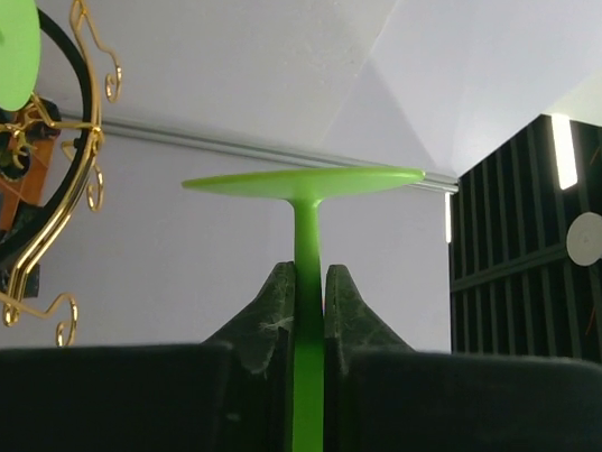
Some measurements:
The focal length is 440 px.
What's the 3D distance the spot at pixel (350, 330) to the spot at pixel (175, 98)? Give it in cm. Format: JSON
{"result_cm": 81.7}
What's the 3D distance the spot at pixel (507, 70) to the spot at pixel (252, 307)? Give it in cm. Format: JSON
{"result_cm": 72.7}
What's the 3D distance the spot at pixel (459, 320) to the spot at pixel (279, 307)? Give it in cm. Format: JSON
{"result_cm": 293.9}
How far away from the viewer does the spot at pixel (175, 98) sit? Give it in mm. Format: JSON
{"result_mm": 823}
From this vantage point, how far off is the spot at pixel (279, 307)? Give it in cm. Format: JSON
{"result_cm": 10.2}
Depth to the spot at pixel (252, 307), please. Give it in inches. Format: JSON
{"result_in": 4.0}
